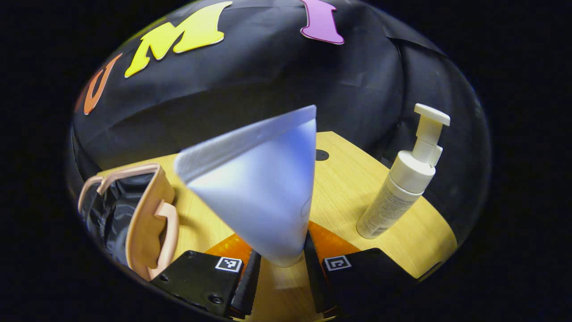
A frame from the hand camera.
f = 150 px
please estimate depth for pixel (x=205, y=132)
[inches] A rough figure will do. 13 in
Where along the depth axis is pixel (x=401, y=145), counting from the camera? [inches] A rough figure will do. 16 in
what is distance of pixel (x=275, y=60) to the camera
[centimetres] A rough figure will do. 26 cm
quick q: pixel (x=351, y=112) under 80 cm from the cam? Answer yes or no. yes
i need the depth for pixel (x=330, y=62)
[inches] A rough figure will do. 11 in
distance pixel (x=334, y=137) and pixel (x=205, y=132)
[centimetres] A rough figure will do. 37 cm
